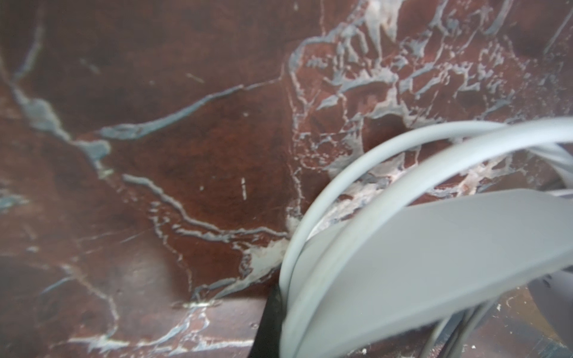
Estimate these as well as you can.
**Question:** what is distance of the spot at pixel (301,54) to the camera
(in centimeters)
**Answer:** 7.2 centimeters

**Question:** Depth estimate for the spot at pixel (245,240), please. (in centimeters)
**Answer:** 8.6 centimeters

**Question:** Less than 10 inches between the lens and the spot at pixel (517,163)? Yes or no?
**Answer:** yes

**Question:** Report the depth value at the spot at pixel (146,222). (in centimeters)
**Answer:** 7.3 centimeters

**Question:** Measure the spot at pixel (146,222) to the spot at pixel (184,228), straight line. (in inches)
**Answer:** 0.5 inches

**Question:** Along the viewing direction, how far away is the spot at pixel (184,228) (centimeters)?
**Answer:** 7.8 centimeters

